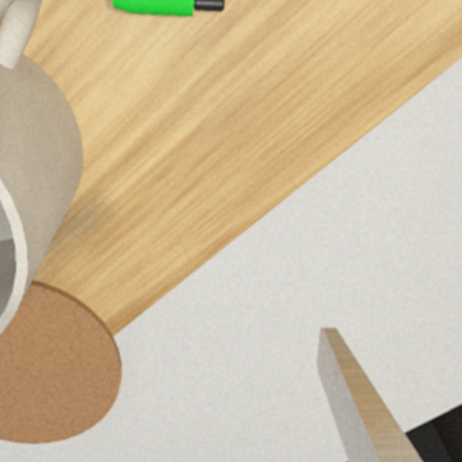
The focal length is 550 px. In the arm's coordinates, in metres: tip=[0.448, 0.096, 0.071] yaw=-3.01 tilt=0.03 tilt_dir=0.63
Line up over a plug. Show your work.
Plug: pixel (163, 0)
Going straight down, the gripper lands at: (165, 138)
Error right in the image ~ 0.002 m
Error up in the image ~ 0.051 m
Image right, in the arm's axes = (cos(yaw), sin(yaw)) = (cos(-3.01), sin(-3.01)) = (-0.991, -0.131)
Image up, in the arm's axes = (-sin(yaw), cos(yaw)) = (0.131, -0.991)
Move = error right * image right + error up * image up = 0.002 * (-0.991, -0.131) + 0.051 * (0.131, -0.991) = (0.005, -0.051) m
Goal = tip + move = (0.448, 0.096) + (0.005, -0.051) = (0.453, 0.045) m
Distance to move = sqrt(0.005**2 + (-0.051)**2) = 0.051 m
Lined up before moving (within 0.02 m)? 0.051 >= 0.02, so no
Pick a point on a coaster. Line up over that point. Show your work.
Coaster: pixel (38, 373)
Going straight down, the gripper lands at: (165, 138)
Error right in the image ~ -0.069 m
Error up in the image ~ -0.119 m
Image right, in the arm's axes = (cos(yaw), sin(yaw)) = (cos(-3.01), sin(-3.01)) = (-0.991, -0.131)
Image up, in the arm's axes = (-sin(yaw), cos(yaw)) = (0.131, -0.991)
Move = error right * image right + error up * image up = -0.069 * (-0.991, -0.131) + (-0.119) * (0.131, -0.991) = (0.053, 0.127) m
Goal = tip + move = (0.448, 0.096) + (0.053, 0.127) = (0.501, 0.223) m
Distance to move = sqrt(0.053**2 + 0.127**2) = 0.138 m
Lined up before moving (within 0.02 m)? 0.138 >= 0.02, so no
